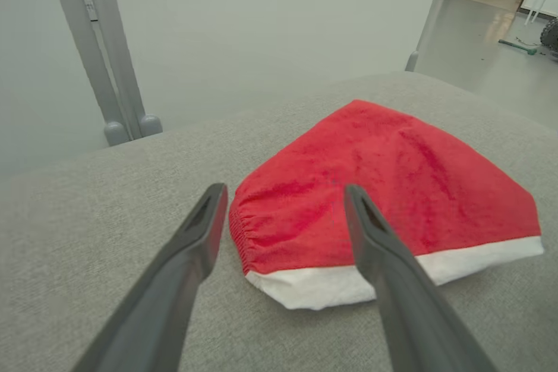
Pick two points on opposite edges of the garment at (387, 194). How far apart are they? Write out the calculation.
True span ≈ 20.6 cm
Edge pixels: (230, 230), (499, 169)
Span in pixels = √((499 - 230)² + (230 - 169)²) = 276 px
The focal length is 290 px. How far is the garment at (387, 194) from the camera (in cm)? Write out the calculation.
Distance = focal length × true span / span in pixels = 290 × 20.6 / 276 = 21.6 cm
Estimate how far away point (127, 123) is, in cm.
59.7
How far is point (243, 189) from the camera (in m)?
0.220
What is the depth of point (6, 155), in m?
0.501
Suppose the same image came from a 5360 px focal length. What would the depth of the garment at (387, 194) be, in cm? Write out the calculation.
Distance = focal length × true span / span in pixels = 5360 × 20.6 / 276 = 400.1 cm
